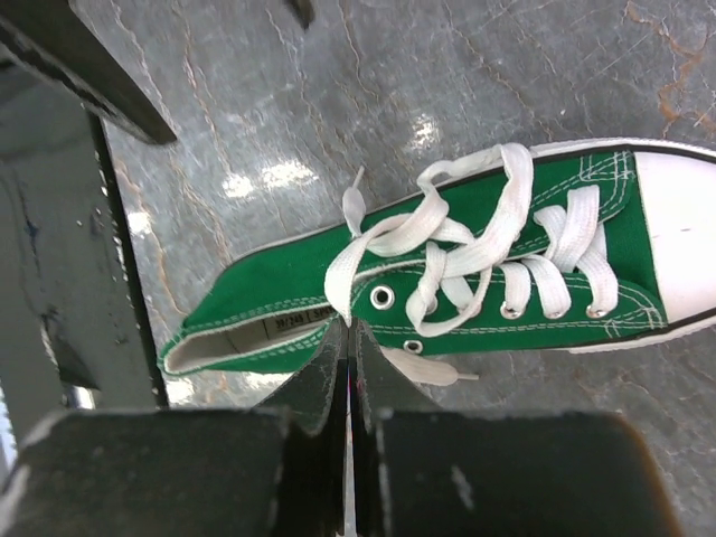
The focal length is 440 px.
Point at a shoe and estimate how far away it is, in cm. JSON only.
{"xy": [575, 246], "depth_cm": 16.4}
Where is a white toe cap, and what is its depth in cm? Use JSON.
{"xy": [677, 185], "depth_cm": 16.9}
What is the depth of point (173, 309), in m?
0.264
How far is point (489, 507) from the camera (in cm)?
3.0
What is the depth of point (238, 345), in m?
0.190
